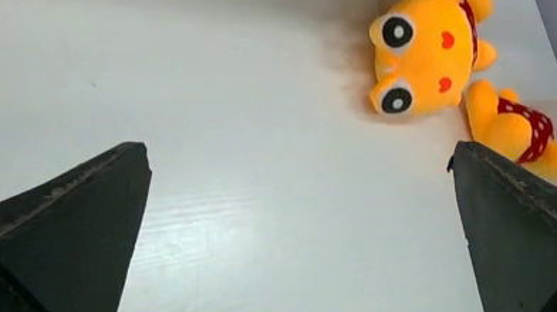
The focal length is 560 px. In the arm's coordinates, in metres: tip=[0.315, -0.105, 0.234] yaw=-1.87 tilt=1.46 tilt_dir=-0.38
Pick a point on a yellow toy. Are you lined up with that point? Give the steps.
Yellow toy: at (429, 47)
Spot straight below the gripper: (52, 287)
Error right in the picture ≈ 0.243 m
Error up in the picture ≈ 0.223 m
Picture right, in the arm's axes = (cos(yaw), sin(yaw)) = (cos(-1.87), sin(-1.87)) = (-0.295, -0.956)
Picture up, in the arm's axes = (-sin(yaw), cos(yaw)) = (0.956, -0.295)
Move = error right × picture right + error up × picture up = 0.243 × (-0.295, -0.956) + 0.223 × (0.956, -0.295) = (0.142, -0.298) m
Goal = tip + move = (0.315, -0.105) + (0.142, -0.298) = (0.457, -0.403) m
Distance to move = √(0.142² + (-0.298)²) = 0.330 m
Lined up (within 0.02 m)? 0.330 ≥ 0.02, so no
